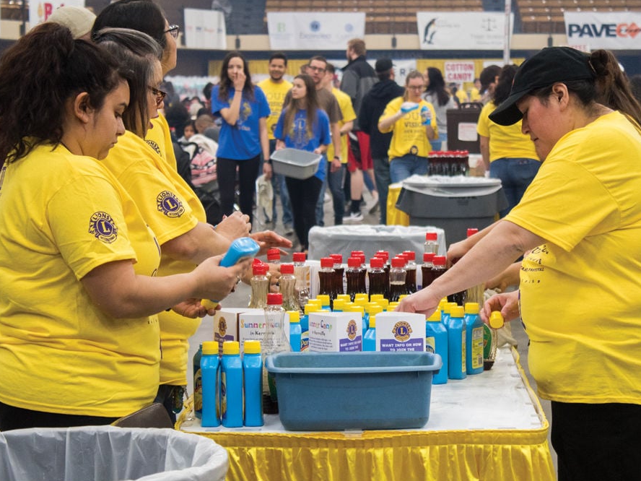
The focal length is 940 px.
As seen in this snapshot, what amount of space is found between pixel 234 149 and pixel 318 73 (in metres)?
1.44

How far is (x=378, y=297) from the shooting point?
274cm

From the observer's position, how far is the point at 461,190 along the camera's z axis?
642 centimetres

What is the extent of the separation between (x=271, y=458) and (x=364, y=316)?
1.87 feet

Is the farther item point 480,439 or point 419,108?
point 419,108

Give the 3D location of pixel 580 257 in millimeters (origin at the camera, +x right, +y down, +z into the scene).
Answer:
(576, 38, 2064)

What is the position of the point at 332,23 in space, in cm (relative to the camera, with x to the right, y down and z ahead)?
(32, -581, 2508)

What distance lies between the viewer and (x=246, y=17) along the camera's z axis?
91.4 ft

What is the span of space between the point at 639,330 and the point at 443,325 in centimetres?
59

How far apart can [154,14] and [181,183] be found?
467mm

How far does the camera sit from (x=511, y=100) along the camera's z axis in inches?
85.3

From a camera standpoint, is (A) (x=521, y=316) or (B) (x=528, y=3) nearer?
(A) (x=521, y=316)

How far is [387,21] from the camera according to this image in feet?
86.9

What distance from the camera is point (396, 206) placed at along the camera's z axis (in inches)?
258

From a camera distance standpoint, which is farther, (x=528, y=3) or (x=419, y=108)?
(x=528, y=3)

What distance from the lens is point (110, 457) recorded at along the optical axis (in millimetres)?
1720

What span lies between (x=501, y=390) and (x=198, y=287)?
0.93m

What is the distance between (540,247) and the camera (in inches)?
87.1

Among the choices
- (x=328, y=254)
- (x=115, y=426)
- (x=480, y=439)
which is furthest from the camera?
(x=328, y=254)

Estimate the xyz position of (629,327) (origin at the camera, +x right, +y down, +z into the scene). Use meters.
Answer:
(0.68, 0.19, 2.05)

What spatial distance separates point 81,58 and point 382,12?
26.1m

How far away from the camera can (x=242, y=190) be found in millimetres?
8184

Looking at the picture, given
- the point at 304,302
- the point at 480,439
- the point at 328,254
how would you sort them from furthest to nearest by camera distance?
the point at 328,254 > the point at 304,302 > the point at 480,439
